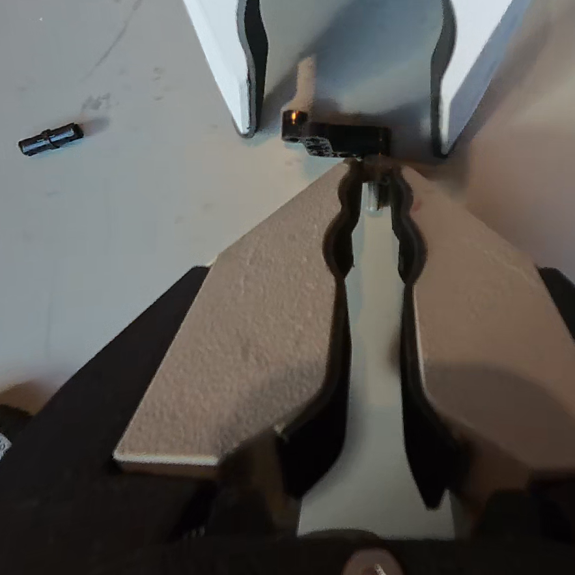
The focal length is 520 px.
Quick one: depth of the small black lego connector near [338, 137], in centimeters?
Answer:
about 14.1 centimeters
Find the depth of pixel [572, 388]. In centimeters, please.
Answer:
about 7.0 centimeters
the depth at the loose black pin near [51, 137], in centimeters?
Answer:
about 15.9 centimeters
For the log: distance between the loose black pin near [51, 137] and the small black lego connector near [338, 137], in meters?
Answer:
about 0.082 meters
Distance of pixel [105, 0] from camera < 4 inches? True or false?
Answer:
false
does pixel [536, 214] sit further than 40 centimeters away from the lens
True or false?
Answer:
false
